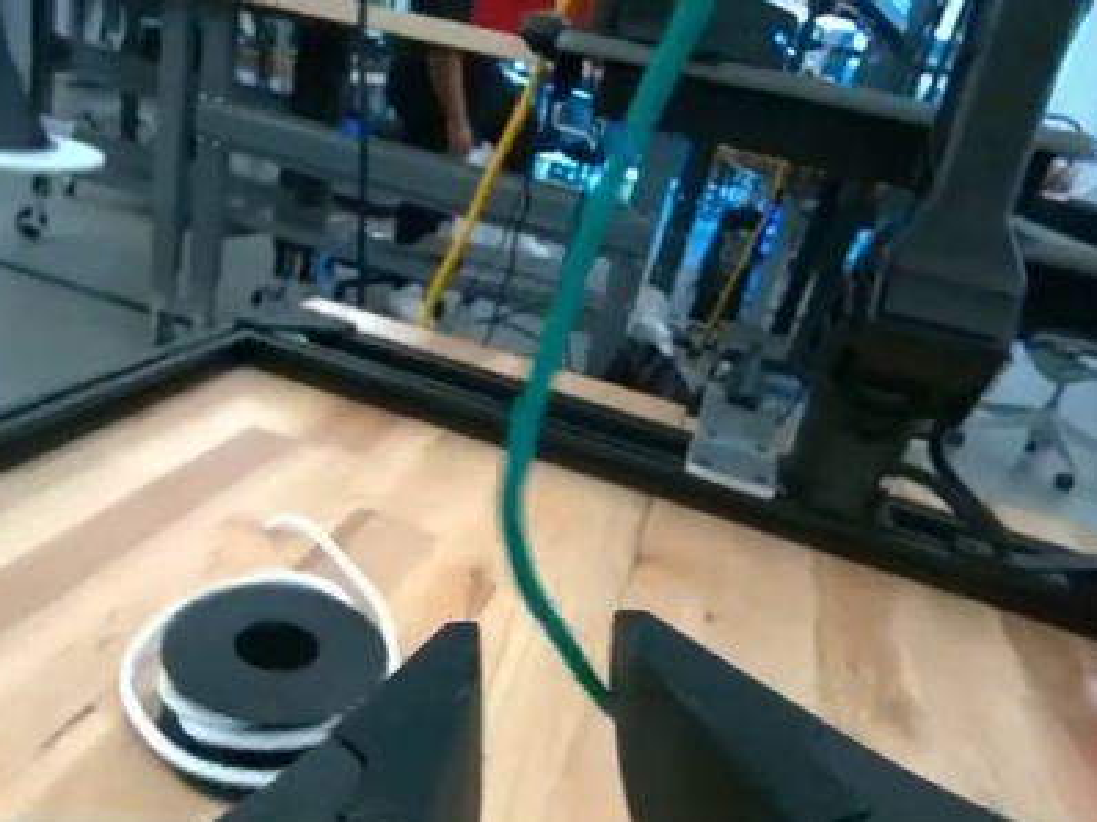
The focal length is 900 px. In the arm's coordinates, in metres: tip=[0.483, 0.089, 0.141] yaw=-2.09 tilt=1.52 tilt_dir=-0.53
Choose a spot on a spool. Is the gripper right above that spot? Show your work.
Spool: pixel (271, 649)
Going straight down, the gripper lands: below the picture
Offset right in the picture ≈ -0.049 m
Offset up in the picture ≈ 0.147 m
Picture right, in the arm's axes = (cos(yaw), sin(yaw)) = (cos(-2.09), sin(-2.09)) = (-0.496, -0.868)
Picture up, in the arm's axes = (-sin(yaw), cos(yaw)) = (0.868, -0.496)
Move = offset right · picture right + offset up · picture up = -0.049 · (-0.496, -0.868) + 0.147 · (0.868, -0.496) = (0.152, -0.030) m
New position = tip + move = (0.483, 0.089) + (0.152, -0.030) = (0.635, 0.059) m
Distance to move = √(0.152² + (-0.030)²) = 0.155 m
Lined up (within 0.02 m)? 0.155 ≥ 0.02, so no
